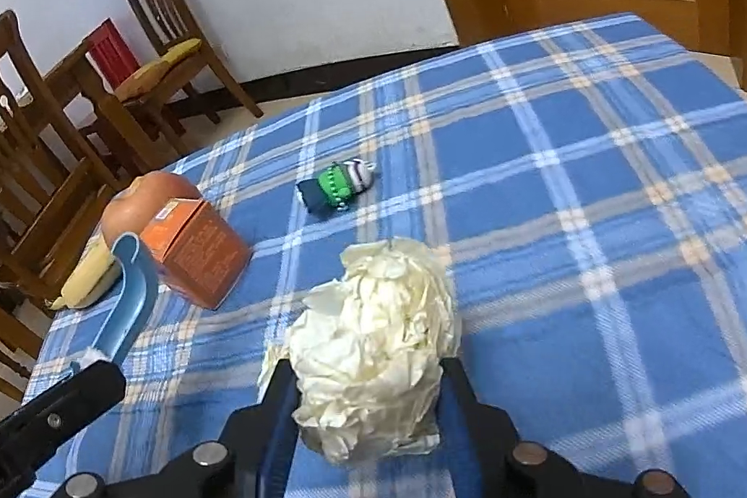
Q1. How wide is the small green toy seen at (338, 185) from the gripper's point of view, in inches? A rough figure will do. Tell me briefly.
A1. The small green toy seen at (338, 185) measures 1 in across.

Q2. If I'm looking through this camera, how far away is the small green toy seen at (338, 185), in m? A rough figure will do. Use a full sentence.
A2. From where the picture was taken, the small green toy seen at (338, 185) is about 0.25 m away.

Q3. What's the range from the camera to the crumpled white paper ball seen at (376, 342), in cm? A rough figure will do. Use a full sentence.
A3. The crumpled white paper ball seen at (376, 342) lies at roughly 11 cm from the camera.

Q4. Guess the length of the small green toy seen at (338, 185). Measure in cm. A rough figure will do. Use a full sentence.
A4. The actual length of the small green toy seen at (338, 185) is close to 4 cm.

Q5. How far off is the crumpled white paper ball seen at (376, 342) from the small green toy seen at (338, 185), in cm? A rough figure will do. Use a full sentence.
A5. The 3D distance between the small green toy seen at (338, 185) and the crumpled white paper ball seen at (376, 342) comes to 15 cm.

